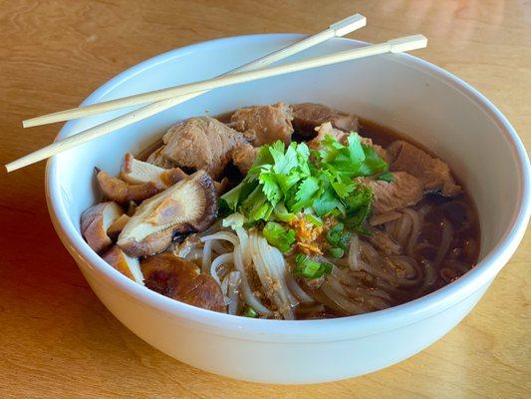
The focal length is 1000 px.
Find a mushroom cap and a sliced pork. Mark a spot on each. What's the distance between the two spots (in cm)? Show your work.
Mushroom cap: at (170, 215), depth ≈ 49.5 cm
Sliced pork: at (201, 145), depth ≈ 54.0 cm
Gap in the image plane ≈ 4.0 cm
Depth gap = 54.0 - 49.5 = 4.5 cm
Straight-line distance = √(gap in the image plane² + depth gap²) = √(4.0² + 4.5²) = 6.0 cm
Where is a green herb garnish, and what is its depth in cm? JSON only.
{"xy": [308, 183], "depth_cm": 50.5}
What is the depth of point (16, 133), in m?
0.600
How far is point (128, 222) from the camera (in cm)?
49.5
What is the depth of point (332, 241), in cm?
50.9
